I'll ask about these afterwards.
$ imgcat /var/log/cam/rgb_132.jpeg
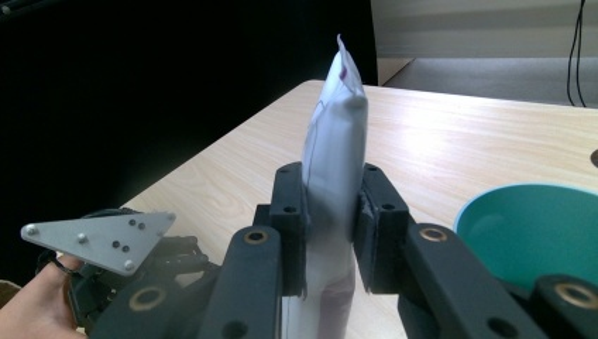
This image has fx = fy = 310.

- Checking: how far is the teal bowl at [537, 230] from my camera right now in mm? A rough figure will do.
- 194 millimetres
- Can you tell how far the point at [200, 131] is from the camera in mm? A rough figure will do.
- 1343 millimetres
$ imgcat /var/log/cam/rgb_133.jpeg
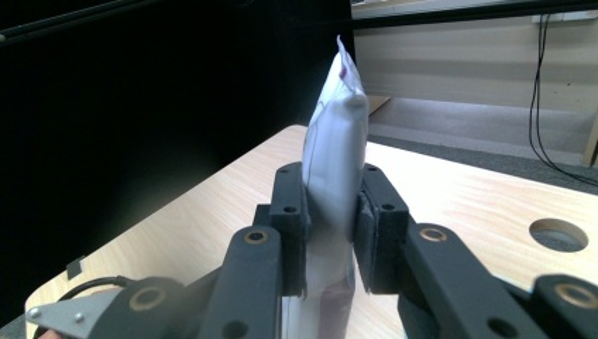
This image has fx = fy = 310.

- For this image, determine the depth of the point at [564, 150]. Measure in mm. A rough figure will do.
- 1366 millimetres
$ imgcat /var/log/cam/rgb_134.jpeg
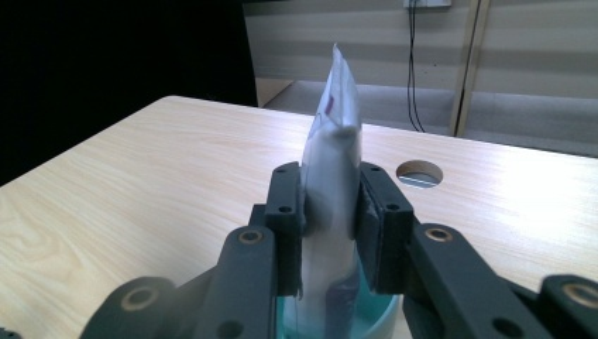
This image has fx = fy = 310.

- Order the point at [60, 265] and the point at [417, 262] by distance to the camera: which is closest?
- The point at [417, 262]
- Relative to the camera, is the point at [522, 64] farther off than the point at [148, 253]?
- Yes
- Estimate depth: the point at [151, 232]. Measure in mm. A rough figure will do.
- 336 millimetres
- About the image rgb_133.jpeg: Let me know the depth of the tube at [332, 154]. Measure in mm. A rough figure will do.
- 83 millimetres
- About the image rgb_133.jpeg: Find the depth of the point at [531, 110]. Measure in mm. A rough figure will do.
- 1334 millimetres
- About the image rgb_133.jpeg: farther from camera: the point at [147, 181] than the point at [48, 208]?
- Yes
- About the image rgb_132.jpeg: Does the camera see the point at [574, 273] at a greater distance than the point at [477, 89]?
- No
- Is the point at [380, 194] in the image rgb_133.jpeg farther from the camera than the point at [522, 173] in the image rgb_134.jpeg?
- No
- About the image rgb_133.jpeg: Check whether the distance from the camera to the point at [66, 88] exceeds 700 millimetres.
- Yes
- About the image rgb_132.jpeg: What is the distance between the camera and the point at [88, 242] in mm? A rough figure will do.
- 201 millimetres
